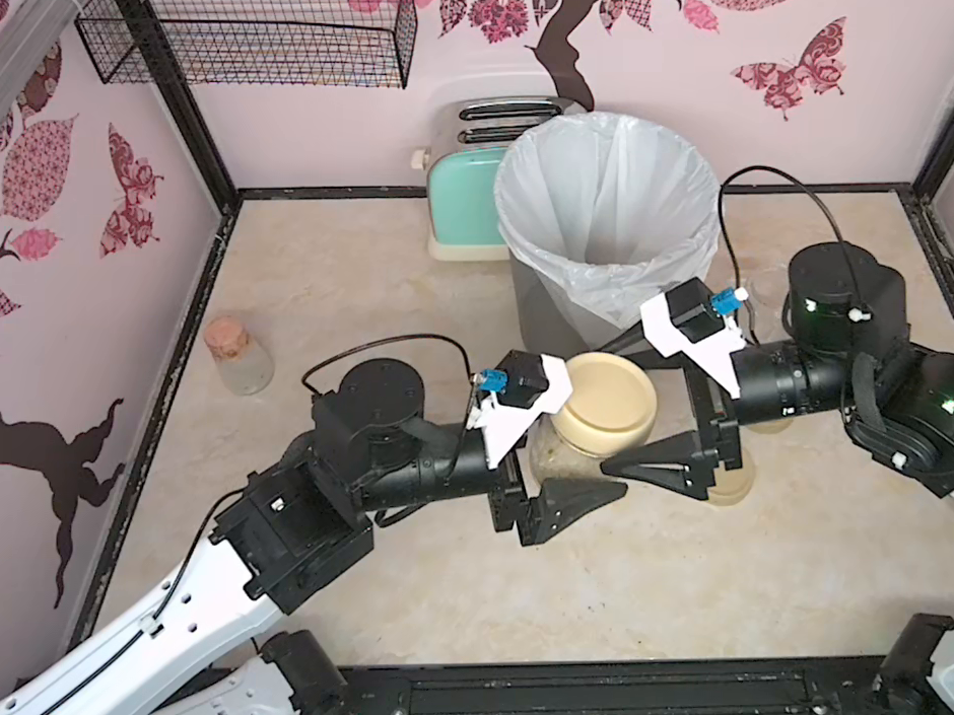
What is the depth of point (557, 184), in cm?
97.3
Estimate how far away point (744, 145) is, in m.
1.149
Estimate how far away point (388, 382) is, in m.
0.502
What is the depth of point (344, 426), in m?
0.469
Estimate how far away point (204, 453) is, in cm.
93.9
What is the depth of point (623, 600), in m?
0.831
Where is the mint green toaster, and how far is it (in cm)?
(463, 172), 102.5 cm
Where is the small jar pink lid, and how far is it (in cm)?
(242, 359), 93.8 cm
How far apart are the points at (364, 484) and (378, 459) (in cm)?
1.8
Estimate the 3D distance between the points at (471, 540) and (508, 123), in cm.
56.5
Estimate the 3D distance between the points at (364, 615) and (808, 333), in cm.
61.5
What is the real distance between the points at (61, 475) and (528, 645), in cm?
56.3
